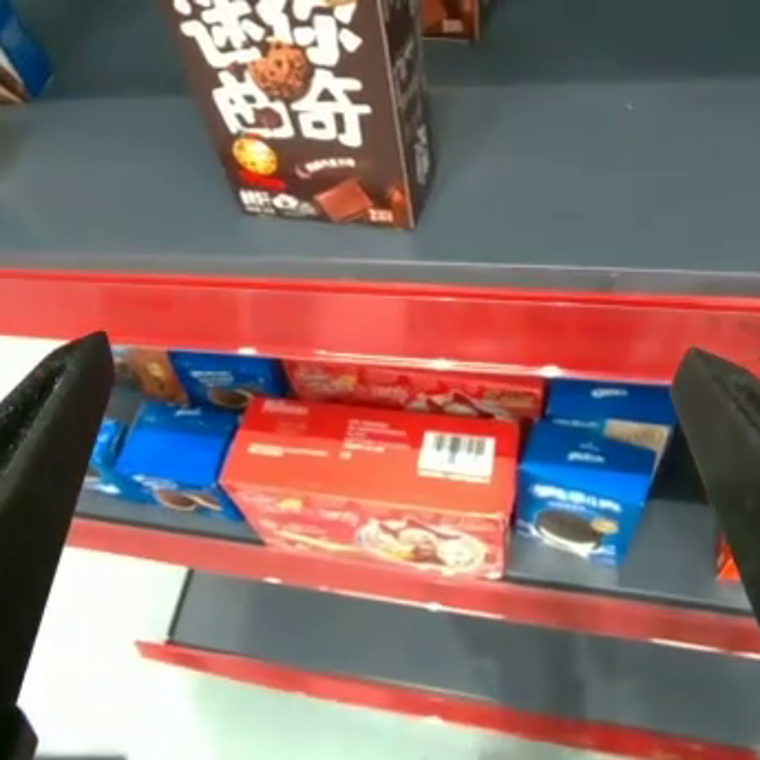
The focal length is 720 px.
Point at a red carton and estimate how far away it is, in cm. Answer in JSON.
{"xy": [363, 484], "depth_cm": 58.2}
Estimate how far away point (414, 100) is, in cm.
30.0
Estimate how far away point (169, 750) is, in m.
1.162
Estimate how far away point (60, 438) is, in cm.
10.7
